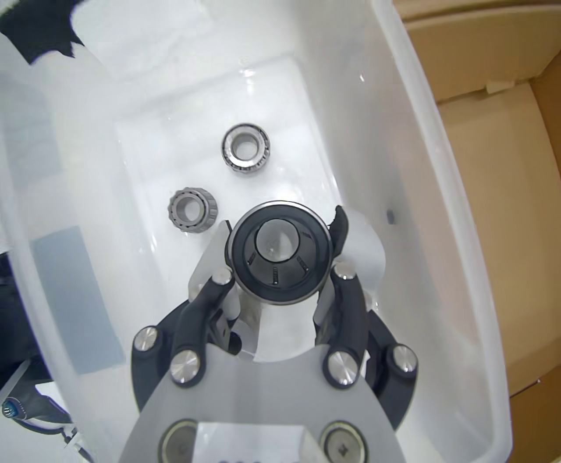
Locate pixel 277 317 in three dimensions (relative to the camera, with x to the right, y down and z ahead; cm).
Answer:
(0.3, 8.3, 17.9)

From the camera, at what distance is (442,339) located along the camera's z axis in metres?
0.11

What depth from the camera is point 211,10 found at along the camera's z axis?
0.12 meters

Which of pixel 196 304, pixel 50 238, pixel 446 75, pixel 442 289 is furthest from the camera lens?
pixel 50 238

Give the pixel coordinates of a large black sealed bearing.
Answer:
(281,258)

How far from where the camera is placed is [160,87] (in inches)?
7.00

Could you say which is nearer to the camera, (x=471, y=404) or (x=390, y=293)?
(x=471, y=404)

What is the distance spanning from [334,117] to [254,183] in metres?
0.08

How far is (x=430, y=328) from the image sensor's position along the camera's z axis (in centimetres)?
11.7

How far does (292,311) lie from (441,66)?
214 mm

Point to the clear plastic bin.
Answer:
(420, 144)

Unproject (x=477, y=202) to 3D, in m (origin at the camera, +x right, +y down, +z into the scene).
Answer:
(0.176, -0.016, 0.169)

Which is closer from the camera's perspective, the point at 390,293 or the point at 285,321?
the point at 390,293

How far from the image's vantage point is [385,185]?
0.392 feet

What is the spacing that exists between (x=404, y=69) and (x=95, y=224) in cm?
24.2

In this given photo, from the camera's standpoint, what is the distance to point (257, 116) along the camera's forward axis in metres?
0.18

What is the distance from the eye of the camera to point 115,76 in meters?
0.14

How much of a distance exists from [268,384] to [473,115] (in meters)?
0.25

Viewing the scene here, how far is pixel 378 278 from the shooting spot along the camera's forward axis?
90 mm
